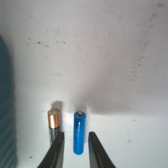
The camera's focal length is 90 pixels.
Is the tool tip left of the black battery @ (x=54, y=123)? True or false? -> false
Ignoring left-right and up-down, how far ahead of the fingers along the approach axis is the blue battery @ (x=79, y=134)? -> 0.9 centimetres in the pointing direction.
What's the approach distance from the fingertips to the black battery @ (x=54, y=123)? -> 1.2 centimetres more.
